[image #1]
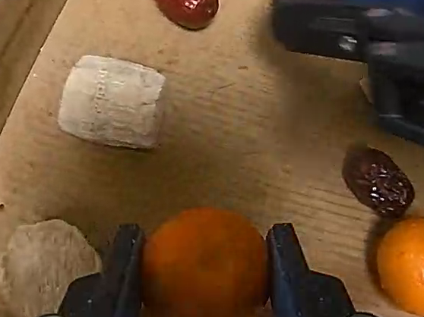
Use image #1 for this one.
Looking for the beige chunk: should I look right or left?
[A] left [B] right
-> [A] left
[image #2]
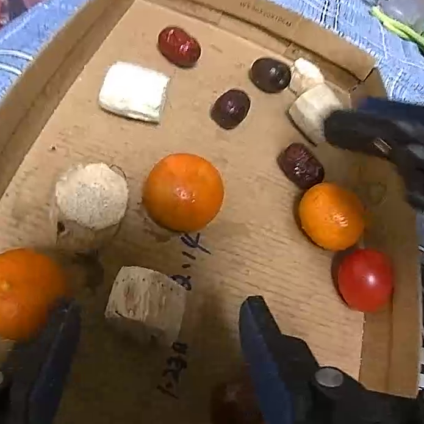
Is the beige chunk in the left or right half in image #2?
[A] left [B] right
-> [A] left
